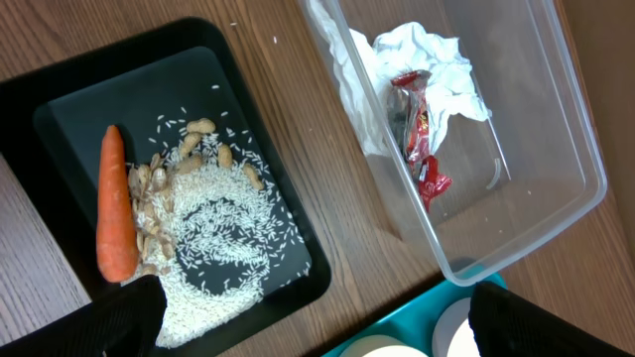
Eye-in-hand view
Q1. Still short of the small red snack wrapper near (422, 139) after the jaws advance 0.5 meters straight ahead?
[A] Yes [B] No
A1. [B]

Q2. Still short of the orange carrot near (117, 202) after the jaws advance 0.2 meters straight ahead?
[A] No [B] Yes
A2. [A]

Q3. Would the gripper have to move left or right to meet the orange carrot near (117, 202)?
[A] left [B] right
A3. [A]

